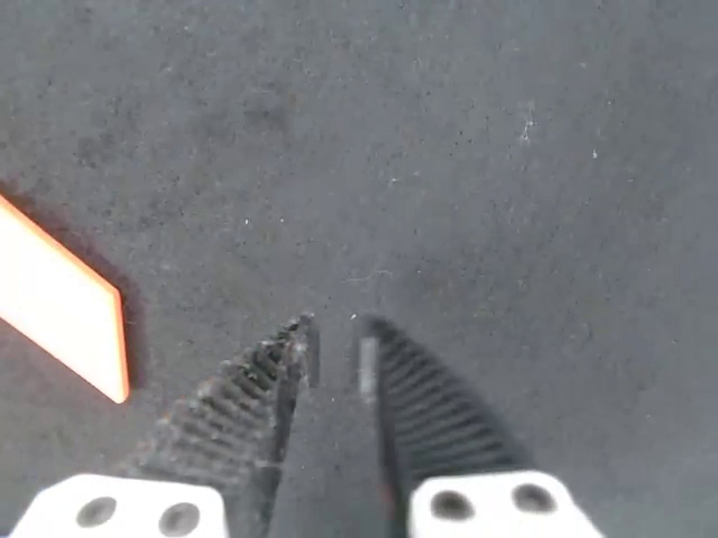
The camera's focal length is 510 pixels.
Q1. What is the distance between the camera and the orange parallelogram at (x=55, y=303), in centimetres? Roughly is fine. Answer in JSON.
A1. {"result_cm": 15}

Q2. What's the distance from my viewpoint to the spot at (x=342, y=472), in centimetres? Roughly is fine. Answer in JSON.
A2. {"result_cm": 19}

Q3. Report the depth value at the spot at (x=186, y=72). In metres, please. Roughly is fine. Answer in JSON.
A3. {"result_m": 0.15}

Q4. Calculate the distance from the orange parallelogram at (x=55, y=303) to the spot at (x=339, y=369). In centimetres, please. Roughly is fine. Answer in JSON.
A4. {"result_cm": 9}

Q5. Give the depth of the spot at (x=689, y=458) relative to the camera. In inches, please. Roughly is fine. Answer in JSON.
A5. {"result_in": 9}

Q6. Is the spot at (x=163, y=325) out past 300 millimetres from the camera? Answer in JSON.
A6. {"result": false}

